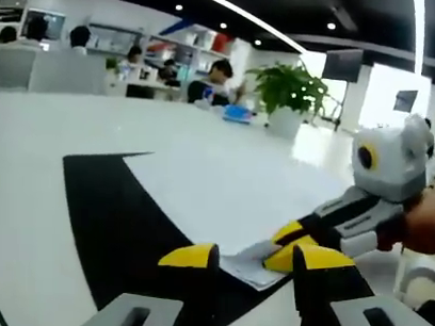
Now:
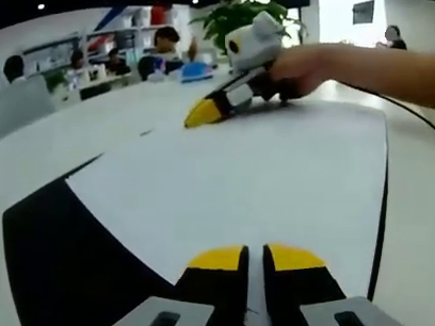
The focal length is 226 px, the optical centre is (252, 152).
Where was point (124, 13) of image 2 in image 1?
[190, 29]
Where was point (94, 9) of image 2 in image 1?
[165, 13]
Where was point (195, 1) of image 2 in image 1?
[257, 42]
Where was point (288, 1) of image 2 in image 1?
[340, 74]
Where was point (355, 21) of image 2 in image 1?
[395, 108]
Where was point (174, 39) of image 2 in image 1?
[227, 74]
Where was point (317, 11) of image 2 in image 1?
[364, 89]
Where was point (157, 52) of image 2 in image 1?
[208, 80]
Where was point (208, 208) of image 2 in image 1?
[220, 210]
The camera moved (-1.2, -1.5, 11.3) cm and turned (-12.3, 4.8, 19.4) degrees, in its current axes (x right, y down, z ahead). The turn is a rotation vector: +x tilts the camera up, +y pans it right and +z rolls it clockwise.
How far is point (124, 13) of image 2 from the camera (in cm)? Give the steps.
Same point in image 1: (190, 29)
Lens distortion: too large to triangulate
Depth by eye ≈ 408.5 cm
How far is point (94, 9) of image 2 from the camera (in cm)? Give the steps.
Same point in image 1: (165, 13)
Lens distortion: too large to triangulate
Depth by eye ≈ 344.6 cm
